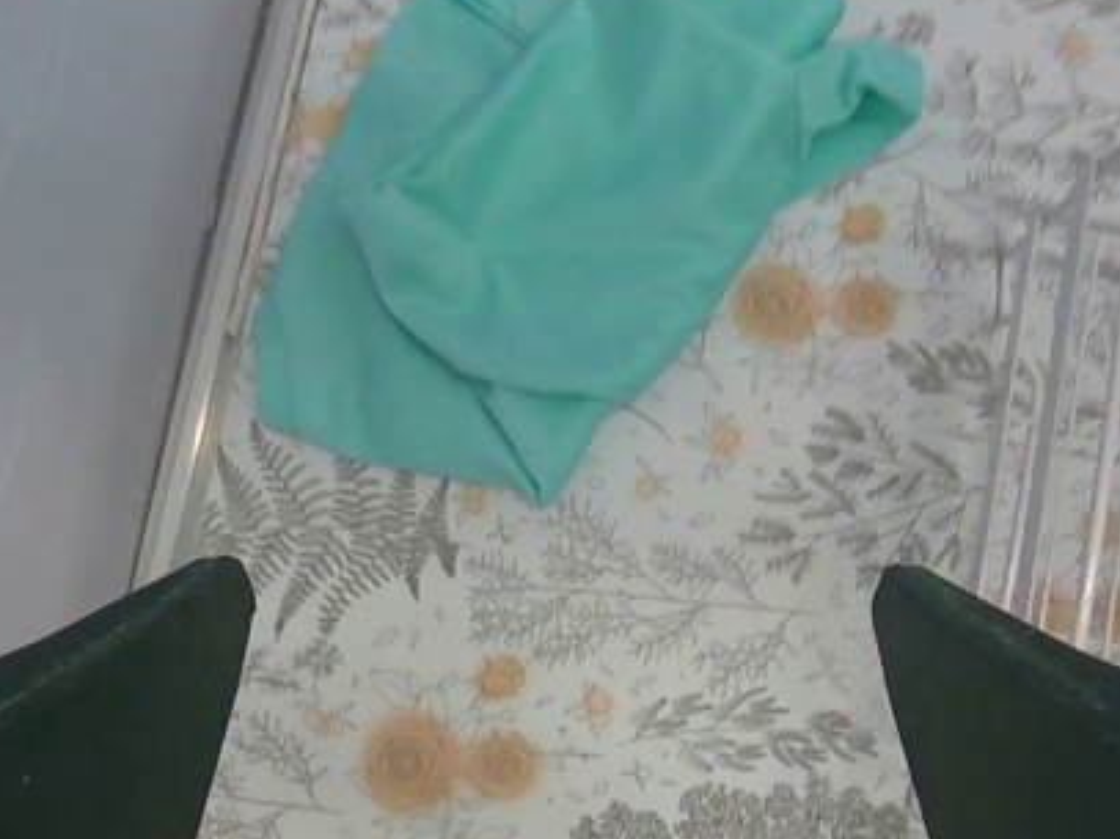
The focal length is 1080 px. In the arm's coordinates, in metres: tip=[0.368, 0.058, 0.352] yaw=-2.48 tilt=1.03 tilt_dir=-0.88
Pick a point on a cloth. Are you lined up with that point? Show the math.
Cloth: at (576, 141)
Where the gripper would land if lowered straight down: (601, 608)
Gap right in the picture ≈ -0.010 m
Gap up in the picture ≈ 0.208 m
Picture right, in the arm's axes = (cos(yaw), sin(yaw)) = (cos(-2.48), sin(-2.48)) = (-0.789, -0.614)
Picture up, in the arm's axes = (-sin(yaw), cos(yaw)) = (0.614, -0.789)
Move = gap right × picture right + gap up × picture up = -0.010 × (-0.789, -0.614) + 0.208 × (0.614, -0.789) = (0.136, -0.158) m
Goal = tip + move = (0.368, 0.058) + (0.136, -0.158) = (0.504, -0.100) m
Length of the move = √(0.136² + (-0.158)²) = 0.208 m
Lined up (within 0.02 m)? 0.208 ≥ 0.02, so no
